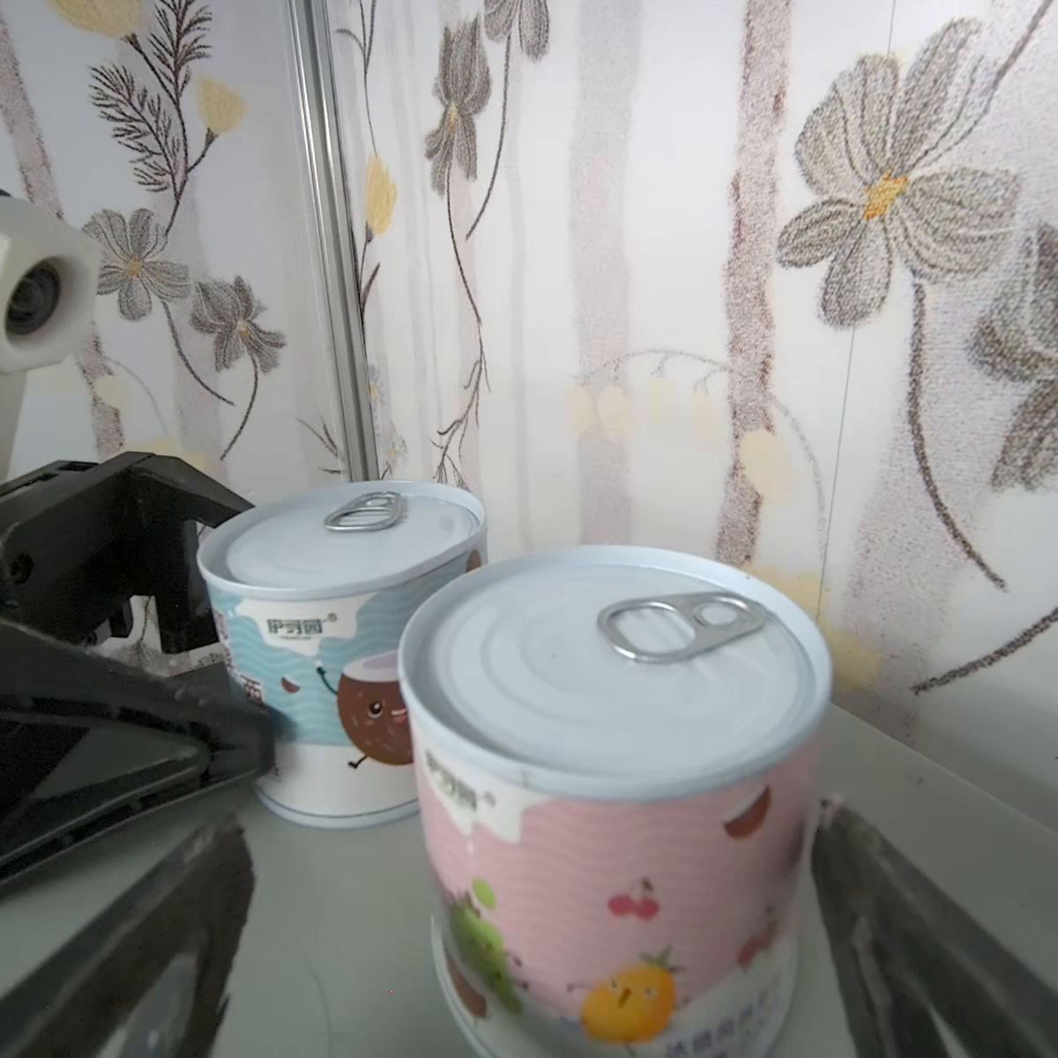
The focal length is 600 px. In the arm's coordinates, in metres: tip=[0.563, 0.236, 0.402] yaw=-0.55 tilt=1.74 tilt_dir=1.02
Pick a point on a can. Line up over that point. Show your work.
Can: pixel (616, 681)
Going straight down, the gripper lands at: (524, 848)
Gap right in the image ≈ 0.015 m
Gap up in the image ≈ 0.012 m
Image right, in the arm's axes = (cos(yaw), sin(yaw)) = (cos(-0.55), sin(-0.55)) = (0.853, -0.523)
Image up, in the arm's axes = (-sin(yaw), cos(yaw)) = (0.523, 0.853)
Move = gap right · image right + gap up · image up = 0.015 · (0.853, -0.523) + 0.012 · (0.523, 0.853) = (0.019, 0.002) m
Target = tip + move = (0.563, 0.236) + (0.019, 0.002) = (0.582, 0.238) m
Distance to move = √(0.019² + 0.002²) = 0.019 m
Lined up already (within 0.02 m)? 0.019 < 0.02, so yes
